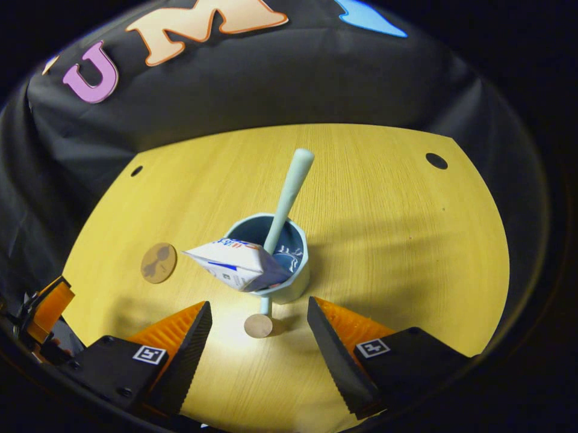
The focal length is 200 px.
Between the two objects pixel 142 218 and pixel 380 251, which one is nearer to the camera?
pixel 380 251

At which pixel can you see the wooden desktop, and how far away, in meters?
(383, 210), 0.262 meters

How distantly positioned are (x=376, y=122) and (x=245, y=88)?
360 mm

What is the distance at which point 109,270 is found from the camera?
0.25 meters

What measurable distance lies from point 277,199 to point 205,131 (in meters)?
0.42

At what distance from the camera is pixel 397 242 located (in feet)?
0.75

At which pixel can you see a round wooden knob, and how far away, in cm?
(258, 326), 12.0 cm

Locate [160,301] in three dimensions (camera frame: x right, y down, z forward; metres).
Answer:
(-0.188, 0.148, 0.217)

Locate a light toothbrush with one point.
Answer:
(290, 193)

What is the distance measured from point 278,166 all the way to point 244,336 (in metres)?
0.32

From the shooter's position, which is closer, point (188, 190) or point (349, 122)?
point (188, 190)

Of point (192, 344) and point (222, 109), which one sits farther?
point (222, 109)

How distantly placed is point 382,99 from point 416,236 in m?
0.40

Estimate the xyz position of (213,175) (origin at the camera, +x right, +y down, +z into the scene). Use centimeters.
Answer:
(-15.8, -10.1, 38.0)

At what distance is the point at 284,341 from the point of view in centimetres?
17.7

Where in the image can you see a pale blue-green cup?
(295,286)

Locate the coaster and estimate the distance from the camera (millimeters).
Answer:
(159, 261), 262 millimeters

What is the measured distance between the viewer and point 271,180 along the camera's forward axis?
13.28 inches

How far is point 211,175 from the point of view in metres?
0.38

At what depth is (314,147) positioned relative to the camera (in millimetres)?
385

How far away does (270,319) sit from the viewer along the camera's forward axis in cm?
12.5

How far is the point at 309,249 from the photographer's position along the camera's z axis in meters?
0.24

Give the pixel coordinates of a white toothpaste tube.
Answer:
(239, 268)
